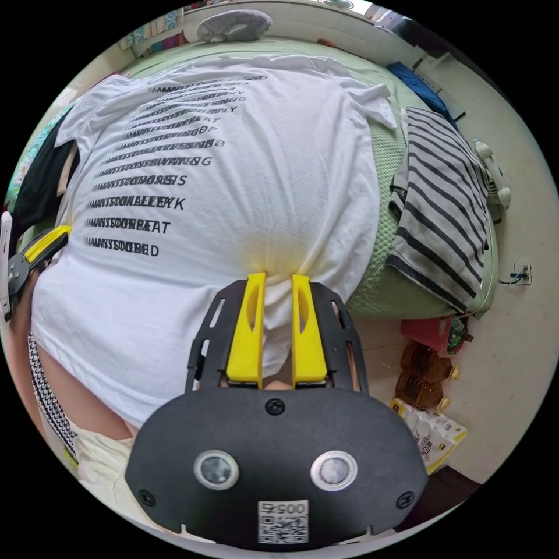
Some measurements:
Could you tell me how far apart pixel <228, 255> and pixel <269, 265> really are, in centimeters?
Around 3.8 centimeters.
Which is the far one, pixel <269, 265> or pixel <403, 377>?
Pixel <403, 377>.
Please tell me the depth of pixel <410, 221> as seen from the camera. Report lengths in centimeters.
Around 14.3 centimeters.
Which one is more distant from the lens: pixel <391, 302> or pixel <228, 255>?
Pixel <391, 302>.
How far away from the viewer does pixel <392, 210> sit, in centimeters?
Around 14.9 centimeters.
